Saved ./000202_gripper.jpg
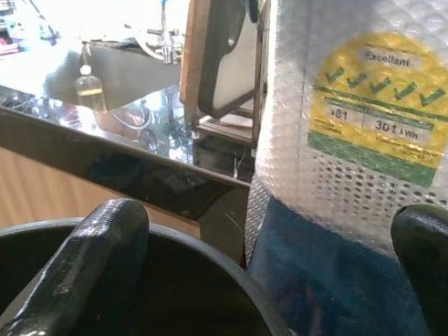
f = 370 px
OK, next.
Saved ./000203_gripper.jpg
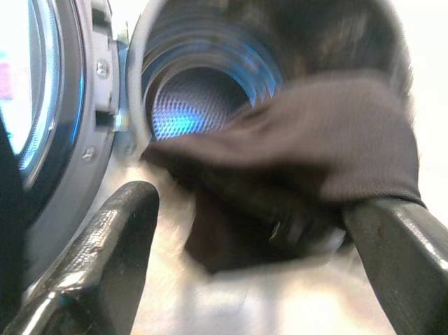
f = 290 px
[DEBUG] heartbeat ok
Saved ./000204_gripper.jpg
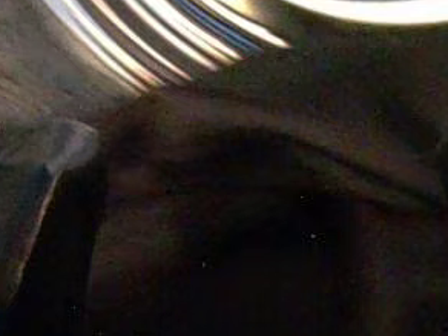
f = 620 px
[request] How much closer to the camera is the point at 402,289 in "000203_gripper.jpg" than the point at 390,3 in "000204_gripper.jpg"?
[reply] 36.6 cm
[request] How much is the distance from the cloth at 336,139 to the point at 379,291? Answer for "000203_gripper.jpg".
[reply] 4.7 cm
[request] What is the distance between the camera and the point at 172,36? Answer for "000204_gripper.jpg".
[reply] 45.9 cm
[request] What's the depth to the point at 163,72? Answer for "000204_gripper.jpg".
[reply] 45.9 cm
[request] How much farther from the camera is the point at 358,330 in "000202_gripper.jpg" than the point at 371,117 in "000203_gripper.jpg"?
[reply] 21.9 cm
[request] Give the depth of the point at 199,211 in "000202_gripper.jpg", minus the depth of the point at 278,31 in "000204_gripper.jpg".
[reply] 7.5 cm
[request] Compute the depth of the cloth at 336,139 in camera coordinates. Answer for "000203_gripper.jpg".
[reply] 9.1 cm
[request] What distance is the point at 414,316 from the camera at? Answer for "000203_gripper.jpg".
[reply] 6.7 cm
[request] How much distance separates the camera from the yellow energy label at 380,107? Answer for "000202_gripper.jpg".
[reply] 21.1 cm
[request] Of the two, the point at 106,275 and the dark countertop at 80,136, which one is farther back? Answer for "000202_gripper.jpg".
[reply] the dark countertop at 80,136
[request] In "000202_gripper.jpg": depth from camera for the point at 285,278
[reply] 35.6 cm
